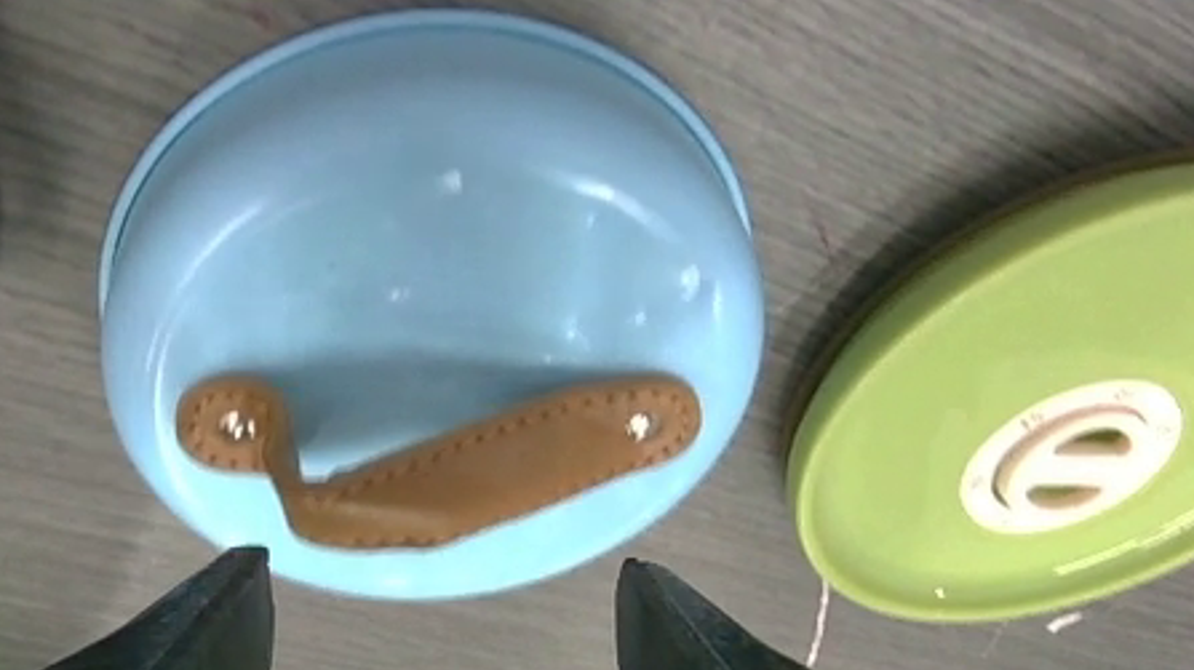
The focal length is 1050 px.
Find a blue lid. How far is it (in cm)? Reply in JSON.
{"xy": [428, 292], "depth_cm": 14.9}
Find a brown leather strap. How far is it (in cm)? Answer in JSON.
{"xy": [455, 465], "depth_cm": 15.8}
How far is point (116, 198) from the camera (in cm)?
15.9
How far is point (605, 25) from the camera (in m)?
0.147
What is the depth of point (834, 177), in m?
0.169
